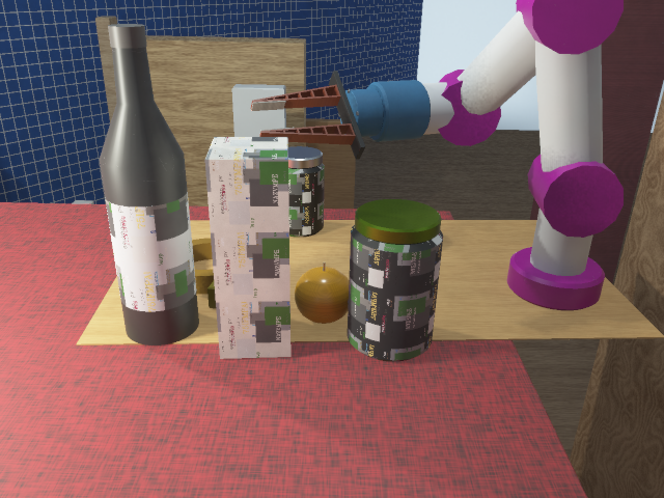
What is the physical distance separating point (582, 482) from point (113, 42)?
3.655ft

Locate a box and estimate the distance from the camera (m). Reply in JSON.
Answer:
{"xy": [250, 245], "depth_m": 0.526}

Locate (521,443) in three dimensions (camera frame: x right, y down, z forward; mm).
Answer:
(156, 160, 483)

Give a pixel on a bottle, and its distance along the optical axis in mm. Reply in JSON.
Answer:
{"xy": [147, 203], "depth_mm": 532}

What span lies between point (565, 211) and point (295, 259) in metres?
0.338

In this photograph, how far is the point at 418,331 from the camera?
564 millimetres

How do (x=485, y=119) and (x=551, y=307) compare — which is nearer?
(x=551, y=307)

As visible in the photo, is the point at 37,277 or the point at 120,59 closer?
the point at 120,59

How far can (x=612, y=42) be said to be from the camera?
2.026 m

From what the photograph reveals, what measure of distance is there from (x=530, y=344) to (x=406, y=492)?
187.6 cm

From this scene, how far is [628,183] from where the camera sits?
224.4cm

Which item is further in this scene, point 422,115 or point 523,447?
point 422,115

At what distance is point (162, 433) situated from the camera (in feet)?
1.594

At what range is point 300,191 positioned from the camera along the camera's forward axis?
2.650 ft

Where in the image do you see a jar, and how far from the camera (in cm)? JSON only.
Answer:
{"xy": [305, 191], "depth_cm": 80.9}

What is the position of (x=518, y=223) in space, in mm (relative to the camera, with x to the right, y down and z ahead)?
(287, -39, 906)

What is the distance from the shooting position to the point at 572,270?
2.204 ft

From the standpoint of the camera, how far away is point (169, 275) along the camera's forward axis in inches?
22.41

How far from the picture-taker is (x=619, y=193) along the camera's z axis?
2.015 ft

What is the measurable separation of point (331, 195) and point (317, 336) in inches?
88.38
